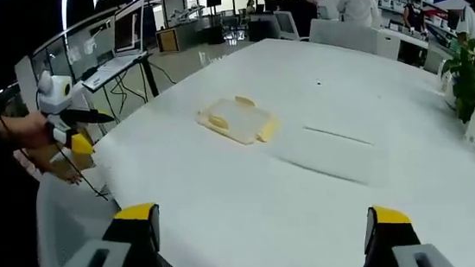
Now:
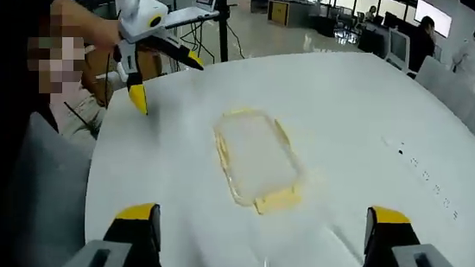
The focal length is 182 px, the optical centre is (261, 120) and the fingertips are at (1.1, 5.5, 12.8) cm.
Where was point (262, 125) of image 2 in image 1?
[229, 104]
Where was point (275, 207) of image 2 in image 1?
[270, 134]
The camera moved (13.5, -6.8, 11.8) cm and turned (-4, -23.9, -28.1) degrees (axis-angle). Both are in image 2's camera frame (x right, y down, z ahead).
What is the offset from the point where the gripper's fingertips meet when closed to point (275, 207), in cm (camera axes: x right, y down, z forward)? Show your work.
Match in image 1: (270, 134)
Lens distortion: small
Without the rotation = (270, 134) rotated by (4, 23.9, 28.1) degrees = (343, 145)
Parallax in x = 343 - 275 = 68 px
Pixels from centre = 343 - 261 = 82 px
Depth = (focal length × move right - pixels from centre × move ahead) / parallax = (182 × 13.5 - 82 × 11.8) / 68 = (2457 - 967.6) / 68 = 1489.4 / 68 = 21.9 cm
Right of the camera ≈ 1.8 cm
Down from the camera ≈ 11.4 cm
From the fingertips = (right, down, depth) - fingertips = (1.8, 11.4, 21.9) - (1.1, 5.5, 12.8) = (0.7, 5.9, 9.1) cm
Is that point where the fingertips would close? no
